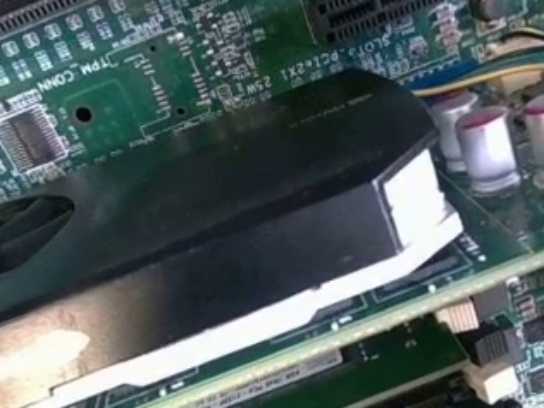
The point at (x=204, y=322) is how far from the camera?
0.064 m
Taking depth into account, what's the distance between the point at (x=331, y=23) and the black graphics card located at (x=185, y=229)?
0.064 m
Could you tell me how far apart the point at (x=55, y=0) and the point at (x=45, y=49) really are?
0.015 m
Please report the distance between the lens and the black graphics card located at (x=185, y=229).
0.066 m
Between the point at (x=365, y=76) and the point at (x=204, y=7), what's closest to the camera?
the point at (x=365, y=76)
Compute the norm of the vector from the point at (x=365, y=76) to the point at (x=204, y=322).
0.047 m
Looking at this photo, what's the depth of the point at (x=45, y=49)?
0.122 m
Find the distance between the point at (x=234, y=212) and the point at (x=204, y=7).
0.068 m
